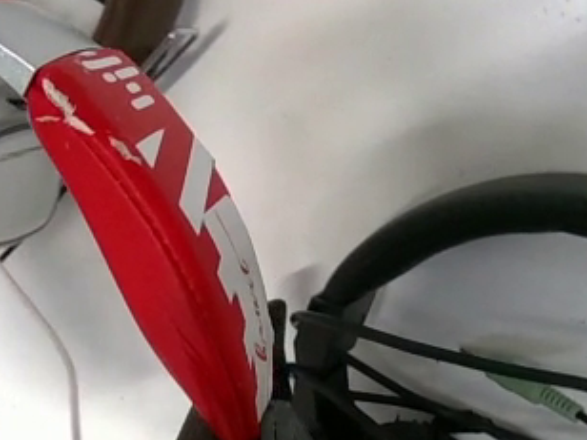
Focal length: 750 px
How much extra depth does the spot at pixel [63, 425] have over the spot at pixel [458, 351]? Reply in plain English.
The camera's distance to the spot at pixel [63, 425] is greater than its distance to the spot at pixel [458, 351] by 12.0 centimeters.
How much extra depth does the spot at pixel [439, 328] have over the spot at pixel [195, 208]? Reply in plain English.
The camera's distance to the spot at pixel [439, 328] is greater than its distance to the spot at pixel [195, 208] by 13.4 centimeters.
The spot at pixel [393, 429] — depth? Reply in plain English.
From the lens, the spot at pixel [393, 429] is about 24.1 centimeters away.
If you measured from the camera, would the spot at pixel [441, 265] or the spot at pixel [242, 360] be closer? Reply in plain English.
In the depth comparison of the spot at pixel [441, 265] and the spot at pixel [242, 360], the closer one is the spot at pixel [242, 360].
